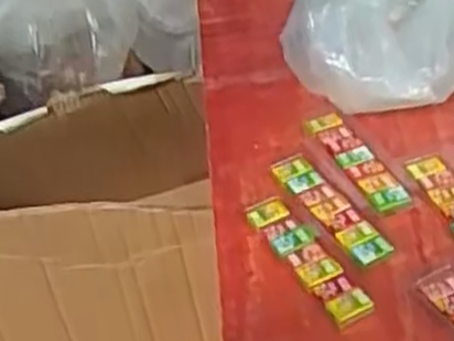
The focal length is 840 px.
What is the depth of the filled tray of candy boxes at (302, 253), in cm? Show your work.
Edge pixels: (259, 203), (360, 318)
True span ≈ 9.7 cm
Span in pixels = √((360 − 259)² + (318 − 203)²) = 153 px
Distance from the camera = focal length × true span ÷ span in pixels = 840 × 9.7 ÷ 153 = 53.3 cm
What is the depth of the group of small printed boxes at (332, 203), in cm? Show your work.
Edge pixels: (282, 160), (380, 259)
True span ≈ 9.5 cm
Span in pixels = √((380 − 282)² + (259 − 160)²) = 139 px
Distance from the camera = focal length × true span ÷ span in pixels = 840 × 9.5 ÷ 139 = 57.4 cm
